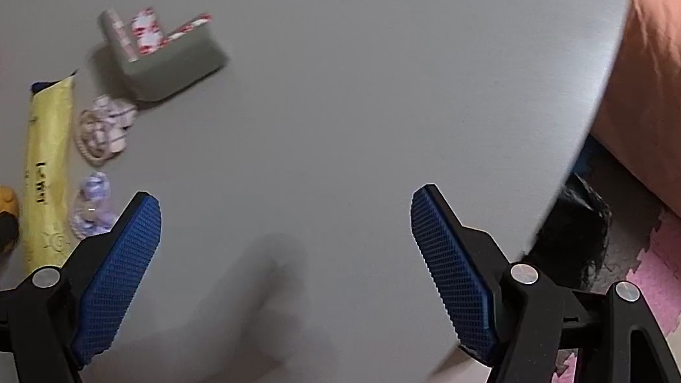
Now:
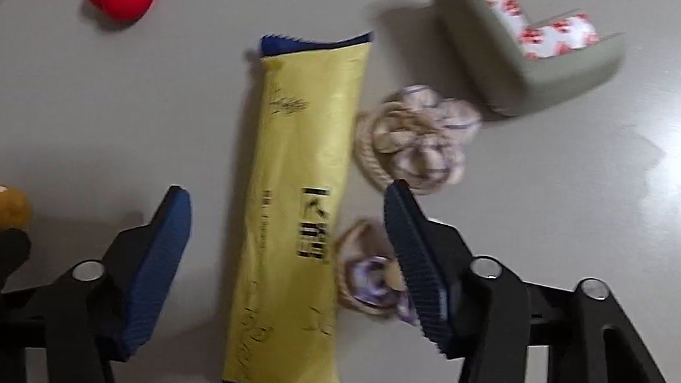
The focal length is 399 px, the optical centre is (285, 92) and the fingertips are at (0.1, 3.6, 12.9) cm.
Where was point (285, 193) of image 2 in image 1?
[32, 169]
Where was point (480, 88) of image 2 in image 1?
[129, 88]
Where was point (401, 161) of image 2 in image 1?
[90, 142]
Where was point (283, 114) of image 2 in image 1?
[31, 126]
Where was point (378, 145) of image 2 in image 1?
[82, 135]
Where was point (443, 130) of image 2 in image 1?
[106, 119]
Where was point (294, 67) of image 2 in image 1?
[36, 98]
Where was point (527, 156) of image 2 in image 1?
[173, 126]
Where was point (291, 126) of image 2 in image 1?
[33, 131]
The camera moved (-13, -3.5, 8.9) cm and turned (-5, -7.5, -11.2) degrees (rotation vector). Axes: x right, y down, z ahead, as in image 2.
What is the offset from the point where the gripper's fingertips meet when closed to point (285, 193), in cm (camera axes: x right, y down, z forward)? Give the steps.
Match in image 1: (32, 169)
Lens distortion: too large to triangulate
Depth by eye ≈ 13.3 cm
Right of the camera = (x - centre x) × depth / focal length = (285 - 285) × 13.3 / 399 = 0.0 cm
Down from the camera = (y - centre y) × depth / focal length = (193 - 92) × 13.3 / 399 = 3.4 cm
Offset = (right, down, depth) - fingertips = (0.0, 3.4, 13.3) - (0.1, 3.6, 12.9) = (-0.1, -0.2, 0.4) cm
Between the fingers? yes
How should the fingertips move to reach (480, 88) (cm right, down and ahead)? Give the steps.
Match in image 1: (129, 88)
Lens distortion: too large to triangulate
Depth by eye ≈ 13.9 cm
Right of the camera ≈ 7.4 cm
Down from the camera ≈ -0.1 cm
Offset = (right, down, depth) - fingertips = (7.4, -0.1, 13.9) - (0.1, 3.6, 12.9) = (7.3, -3.7, 1.0) cm
Between the fingers? no
